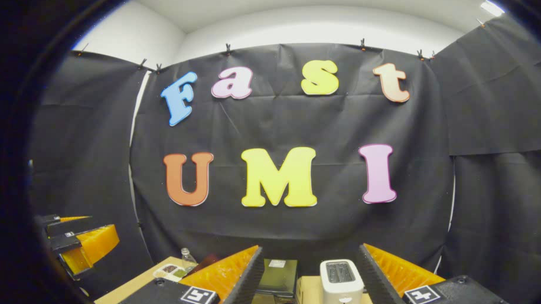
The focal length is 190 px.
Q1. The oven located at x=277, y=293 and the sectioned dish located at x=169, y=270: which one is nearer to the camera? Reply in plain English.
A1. Should be the oven.

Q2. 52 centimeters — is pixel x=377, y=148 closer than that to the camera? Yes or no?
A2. no

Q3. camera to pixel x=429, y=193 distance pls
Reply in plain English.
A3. 65.6 centimeters.

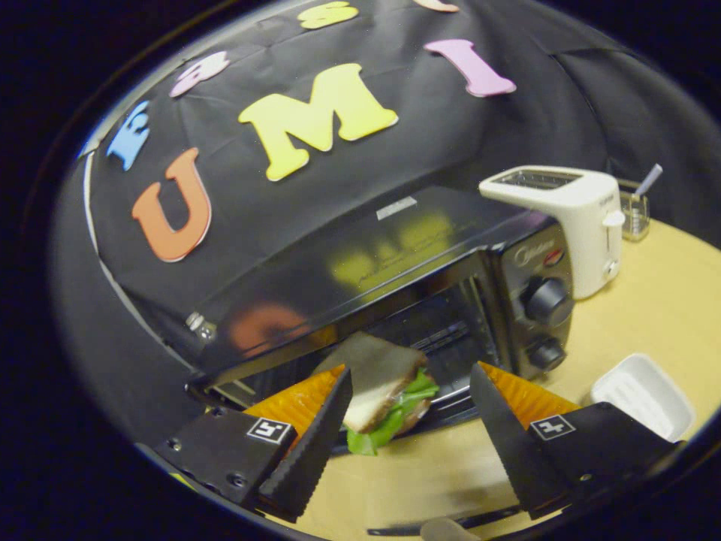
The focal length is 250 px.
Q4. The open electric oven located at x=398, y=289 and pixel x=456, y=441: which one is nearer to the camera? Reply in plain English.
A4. Should be the open electric oven located at x=398, y=289.

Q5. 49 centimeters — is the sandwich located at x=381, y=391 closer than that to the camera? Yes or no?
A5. yes

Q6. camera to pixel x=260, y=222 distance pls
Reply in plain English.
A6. 58.4 centimeters.

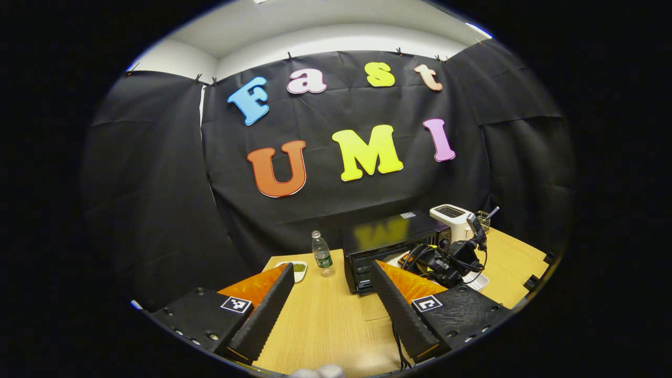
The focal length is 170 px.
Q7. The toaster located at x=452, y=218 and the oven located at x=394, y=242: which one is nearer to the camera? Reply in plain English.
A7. Should be the oven.

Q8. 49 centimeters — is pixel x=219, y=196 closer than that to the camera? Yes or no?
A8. no

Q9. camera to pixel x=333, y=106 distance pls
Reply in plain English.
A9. 79.1 centimeters.

